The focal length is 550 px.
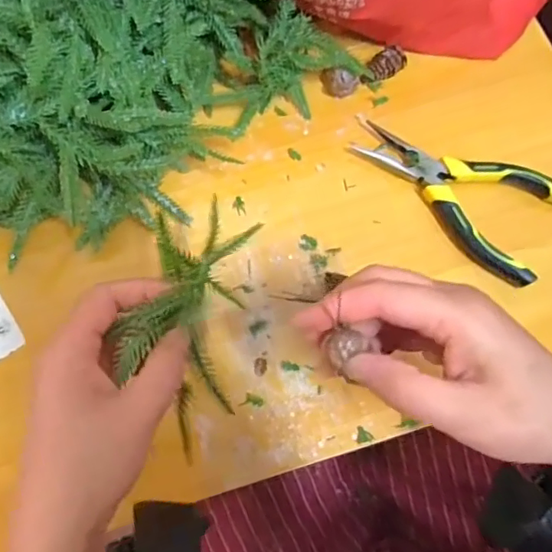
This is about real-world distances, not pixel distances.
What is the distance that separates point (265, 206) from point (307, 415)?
153 millimetres

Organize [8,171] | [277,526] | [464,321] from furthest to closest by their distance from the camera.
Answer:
[277,526] > [8,171] > [464,321]

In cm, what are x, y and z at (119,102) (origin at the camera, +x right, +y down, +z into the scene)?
(-10.8, -12.1, 36.9)

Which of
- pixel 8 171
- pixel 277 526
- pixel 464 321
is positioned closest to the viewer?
pixel 464 321

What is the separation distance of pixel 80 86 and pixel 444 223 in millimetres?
275

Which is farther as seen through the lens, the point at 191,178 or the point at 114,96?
the point at 191,178

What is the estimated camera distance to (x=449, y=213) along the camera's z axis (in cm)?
40.4

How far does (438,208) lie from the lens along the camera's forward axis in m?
0.41

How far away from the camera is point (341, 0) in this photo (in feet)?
1.27

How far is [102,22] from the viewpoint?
1.188ft

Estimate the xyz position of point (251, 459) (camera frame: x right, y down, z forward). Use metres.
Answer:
(-0.017, 0.119, 0.366)

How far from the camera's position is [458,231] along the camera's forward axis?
1.323 ft

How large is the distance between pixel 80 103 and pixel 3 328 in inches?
6.64

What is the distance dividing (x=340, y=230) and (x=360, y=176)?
0.150 ft

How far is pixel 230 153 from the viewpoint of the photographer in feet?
1.40

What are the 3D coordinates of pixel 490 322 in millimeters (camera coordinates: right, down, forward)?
(88, 19, 234)

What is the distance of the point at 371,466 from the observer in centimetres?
43.0

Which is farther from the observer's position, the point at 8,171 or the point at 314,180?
the point at 314,180

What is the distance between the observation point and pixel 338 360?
0.818ft

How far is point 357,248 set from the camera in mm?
416

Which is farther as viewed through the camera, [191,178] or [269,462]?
[191,178]

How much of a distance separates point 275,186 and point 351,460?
8.67 inches

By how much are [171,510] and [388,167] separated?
284mm
